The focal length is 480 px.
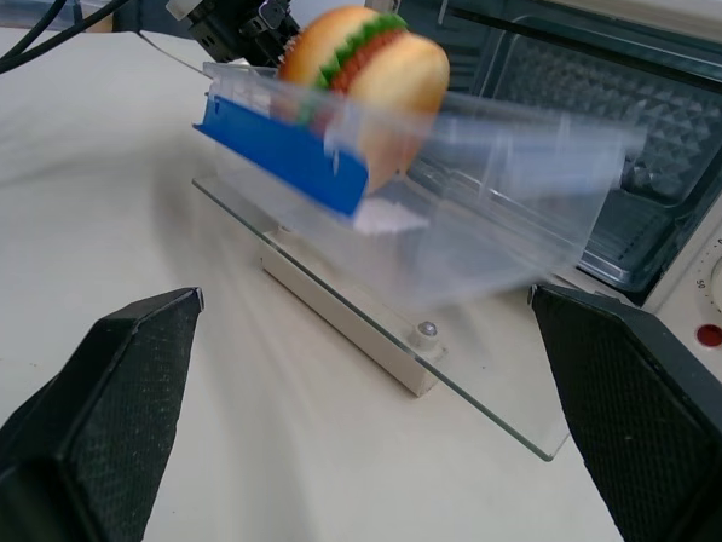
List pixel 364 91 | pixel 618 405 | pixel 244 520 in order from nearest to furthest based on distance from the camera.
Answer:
1. pixel 618 405
2. pixel 244 520
3. pixel 364 91

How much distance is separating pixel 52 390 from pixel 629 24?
35.3 cm

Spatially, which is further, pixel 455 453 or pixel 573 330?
pixel 455 453

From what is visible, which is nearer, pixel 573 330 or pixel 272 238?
pixel 573 330

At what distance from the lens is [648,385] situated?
0.07 meters

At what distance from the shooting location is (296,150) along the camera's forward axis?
0.19 meters

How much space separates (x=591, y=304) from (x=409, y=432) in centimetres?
14.3

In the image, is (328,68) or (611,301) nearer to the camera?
(611,301)

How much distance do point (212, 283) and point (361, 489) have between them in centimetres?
14.0

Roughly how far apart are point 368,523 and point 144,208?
24.2 centimetres

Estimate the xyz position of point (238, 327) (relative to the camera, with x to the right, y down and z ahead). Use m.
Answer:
(-0.062, 0.029, 0.242)

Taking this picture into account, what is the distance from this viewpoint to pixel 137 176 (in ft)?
1.13

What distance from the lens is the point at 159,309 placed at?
7.9 centimetres

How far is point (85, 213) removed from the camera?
0.29m

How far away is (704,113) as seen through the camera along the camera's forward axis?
1.012 ft

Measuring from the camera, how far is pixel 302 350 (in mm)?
238

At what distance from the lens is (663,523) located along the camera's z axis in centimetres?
6.4

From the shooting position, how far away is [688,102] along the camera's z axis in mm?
314

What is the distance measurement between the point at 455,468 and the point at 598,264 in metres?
0.21

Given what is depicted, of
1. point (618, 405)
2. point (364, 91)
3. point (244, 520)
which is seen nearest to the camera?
point (618, 405)

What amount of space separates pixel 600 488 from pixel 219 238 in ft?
0.87

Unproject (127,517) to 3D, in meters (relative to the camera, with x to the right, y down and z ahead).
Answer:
(-0.033, 0.034, 0.066)

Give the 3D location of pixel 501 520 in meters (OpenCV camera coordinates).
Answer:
(0.052, 0.092, 0.177)
